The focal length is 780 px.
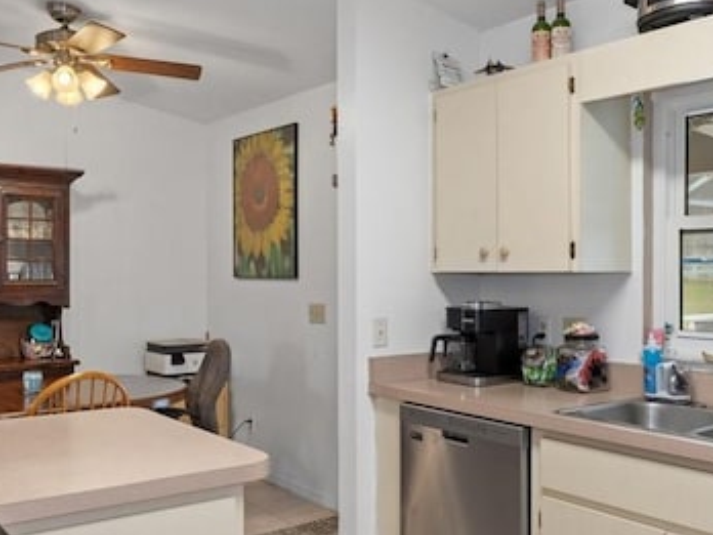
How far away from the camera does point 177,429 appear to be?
1.85 meters

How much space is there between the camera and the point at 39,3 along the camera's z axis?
3.76m

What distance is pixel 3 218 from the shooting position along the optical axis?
4457 millimetres

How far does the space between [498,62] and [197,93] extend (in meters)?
2.22

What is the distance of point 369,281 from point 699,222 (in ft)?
3.89

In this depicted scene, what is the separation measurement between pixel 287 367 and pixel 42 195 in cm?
177

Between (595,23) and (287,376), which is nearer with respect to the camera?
(595,23)

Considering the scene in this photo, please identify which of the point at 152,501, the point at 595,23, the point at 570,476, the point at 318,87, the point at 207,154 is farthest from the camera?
the point at 207,154

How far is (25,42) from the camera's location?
4.35 metres

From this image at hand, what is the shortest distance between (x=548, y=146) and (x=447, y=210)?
50 centimetres

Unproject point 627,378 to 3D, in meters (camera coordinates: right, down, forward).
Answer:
(0.98, 0.40, 2.80)

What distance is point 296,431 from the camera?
4557mm

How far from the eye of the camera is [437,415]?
2.67 metres

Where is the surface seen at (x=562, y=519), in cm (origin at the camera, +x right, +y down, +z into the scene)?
(61, 75, 228)

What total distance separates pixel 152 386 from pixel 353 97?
72.3 inches

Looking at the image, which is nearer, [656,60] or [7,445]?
[7,445]

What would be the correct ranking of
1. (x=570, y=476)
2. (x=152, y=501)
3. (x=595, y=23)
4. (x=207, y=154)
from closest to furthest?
(x=152, y=501) → (x=570, y=476) → (x=595, y=23) → (x=207, y=154)

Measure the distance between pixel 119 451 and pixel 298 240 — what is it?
295 centimetres

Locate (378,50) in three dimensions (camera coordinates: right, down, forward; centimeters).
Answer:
(8, -83, 302)

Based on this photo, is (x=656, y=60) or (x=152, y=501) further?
(x=656, y=60)

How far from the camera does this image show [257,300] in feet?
16.1

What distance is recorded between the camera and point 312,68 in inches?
161

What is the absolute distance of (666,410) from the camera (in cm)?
252
